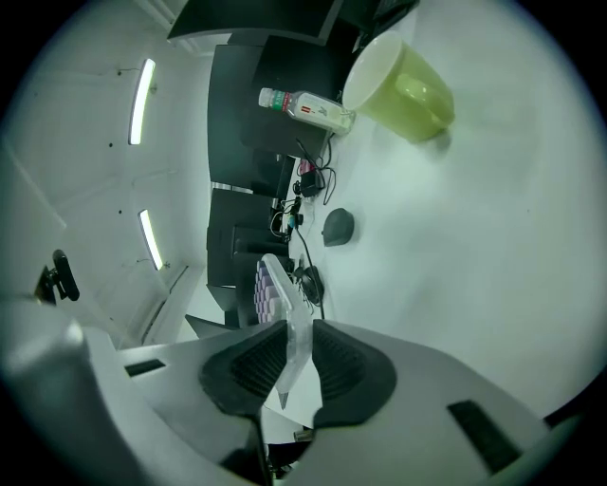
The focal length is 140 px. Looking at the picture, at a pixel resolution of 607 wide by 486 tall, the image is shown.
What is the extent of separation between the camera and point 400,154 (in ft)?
0.471

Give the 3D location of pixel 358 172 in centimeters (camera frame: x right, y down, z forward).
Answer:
(9.7, -13.7, 23.0)

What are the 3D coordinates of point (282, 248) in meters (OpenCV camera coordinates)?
(-0.099, -0.004, 0.620)

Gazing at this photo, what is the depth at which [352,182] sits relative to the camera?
9.77 inches

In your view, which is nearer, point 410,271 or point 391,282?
point 410,271

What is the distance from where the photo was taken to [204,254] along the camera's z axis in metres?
3.444

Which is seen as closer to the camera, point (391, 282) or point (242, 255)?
point (391, 282)

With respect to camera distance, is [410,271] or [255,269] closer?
[410,271]

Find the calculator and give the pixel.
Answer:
(270, 289)

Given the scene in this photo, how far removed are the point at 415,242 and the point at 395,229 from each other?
0.033m

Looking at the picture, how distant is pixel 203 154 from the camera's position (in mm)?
2164

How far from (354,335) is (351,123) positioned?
0.369 metres

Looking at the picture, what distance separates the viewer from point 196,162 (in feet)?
7.275

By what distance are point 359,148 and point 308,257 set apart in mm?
258

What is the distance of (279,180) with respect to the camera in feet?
2.062

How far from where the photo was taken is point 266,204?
764mm

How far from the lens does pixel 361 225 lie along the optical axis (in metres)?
0.217

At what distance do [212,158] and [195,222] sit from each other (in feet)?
10.627
